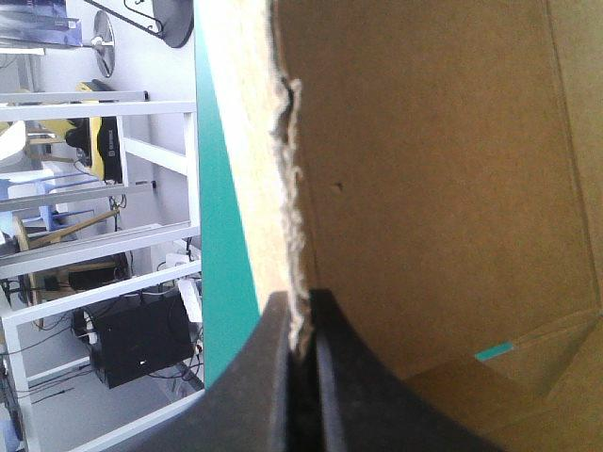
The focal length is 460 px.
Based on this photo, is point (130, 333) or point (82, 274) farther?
point (82, 274)

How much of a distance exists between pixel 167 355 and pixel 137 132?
1.688m

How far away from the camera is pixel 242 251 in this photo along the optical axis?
1.827 ft

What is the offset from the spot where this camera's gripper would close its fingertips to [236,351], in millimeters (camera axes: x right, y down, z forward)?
(-84, 166, 499)

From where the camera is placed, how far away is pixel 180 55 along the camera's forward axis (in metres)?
2.848

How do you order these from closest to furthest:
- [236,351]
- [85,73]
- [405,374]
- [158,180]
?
[405,374] → [236,351] → [158,180] → [85,73]

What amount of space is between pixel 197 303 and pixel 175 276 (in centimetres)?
20.3

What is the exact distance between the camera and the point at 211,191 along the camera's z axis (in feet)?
1.961

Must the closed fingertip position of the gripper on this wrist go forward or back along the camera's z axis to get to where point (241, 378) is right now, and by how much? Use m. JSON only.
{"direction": "back", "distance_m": 0.042}

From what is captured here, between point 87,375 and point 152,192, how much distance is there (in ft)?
4.640

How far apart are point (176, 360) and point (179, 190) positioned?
108.3 cm

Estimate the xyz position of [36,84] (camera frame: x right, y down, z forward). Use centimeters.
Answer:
(-257.3, -116.8, 463.3)

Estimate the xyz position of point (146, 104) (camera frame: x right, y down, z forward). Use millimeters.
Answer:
(-752, -487, 2325)

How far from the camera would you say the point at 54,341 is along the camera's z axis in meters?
3.418

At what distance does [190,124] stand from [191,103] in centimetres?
11.7

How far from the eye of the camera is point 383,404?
0.069 meters

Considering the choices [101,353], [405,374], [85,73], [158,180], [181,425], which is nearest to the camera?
[181,425]

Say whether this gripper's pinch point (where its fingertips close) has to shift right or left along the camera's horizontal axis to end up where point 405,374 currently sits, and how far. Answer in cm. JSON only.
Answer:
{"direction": "right", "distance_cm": 4.0}

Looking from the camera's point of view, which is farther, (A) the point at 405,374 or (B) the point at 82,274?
(B) the point at 82,274

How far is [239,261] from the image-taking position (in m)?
0.568

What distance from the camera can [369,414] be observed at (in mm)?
66

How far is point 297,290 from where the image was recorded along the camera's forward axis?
0.106m

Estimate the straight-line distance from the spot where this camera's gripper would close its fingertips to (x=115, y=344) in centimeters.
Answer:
277.4

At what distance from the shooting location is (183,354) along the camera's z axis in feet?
9.342

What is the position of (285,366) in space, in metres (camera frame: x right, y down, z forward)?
(-0.002, 0.029, 0.082)

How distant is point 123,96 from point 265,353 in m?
3.691

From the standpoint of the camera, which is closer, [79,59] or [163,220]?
[163,220]
